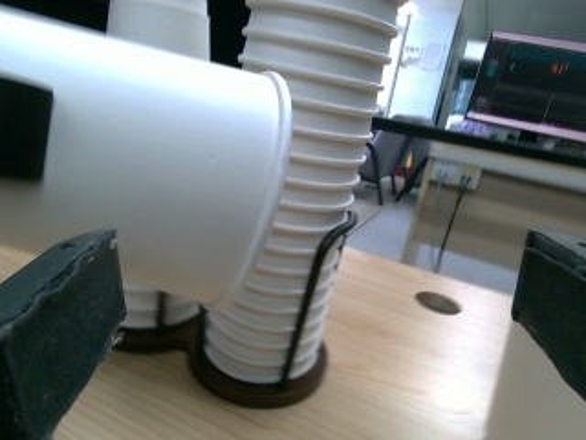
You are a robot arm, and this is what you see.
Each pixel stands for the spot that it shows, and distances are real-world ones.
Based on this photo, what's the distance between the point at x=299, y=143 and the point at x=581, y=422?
30.0 cm
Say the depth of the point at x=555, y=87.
162.9 cm
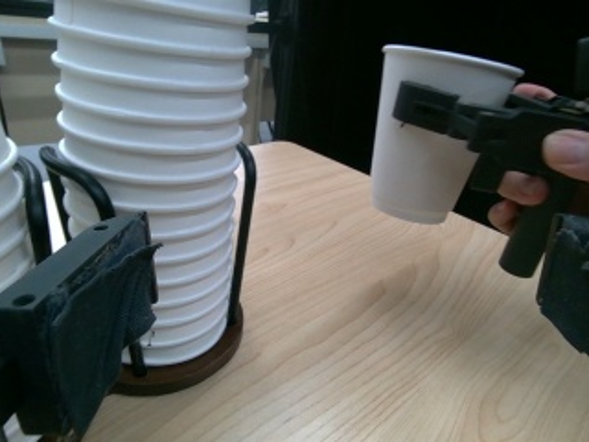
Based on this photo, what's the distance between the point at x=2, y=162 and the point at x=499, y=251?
42.5 cm
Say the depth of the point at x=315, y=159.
61.8 cm
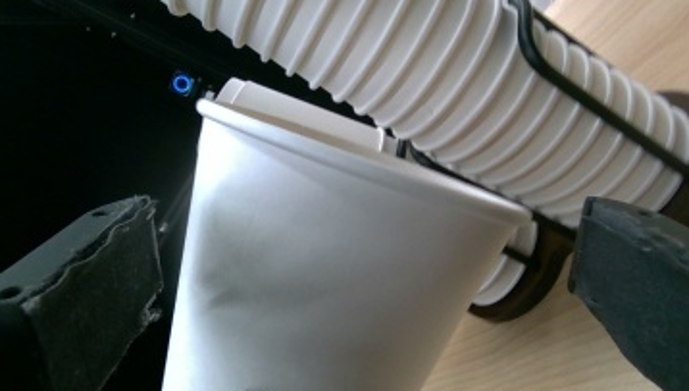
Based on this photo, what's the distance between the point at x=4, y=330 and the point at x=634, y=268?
9.6 cm
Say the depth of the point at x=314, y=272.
8.3 cm
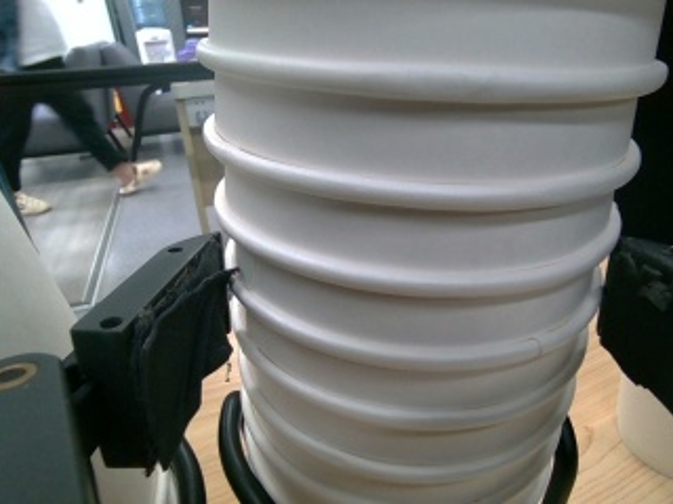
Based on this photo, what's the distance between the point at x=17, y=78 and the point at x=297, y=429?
108.7 cm
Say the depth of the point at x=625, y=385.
25.5 cm
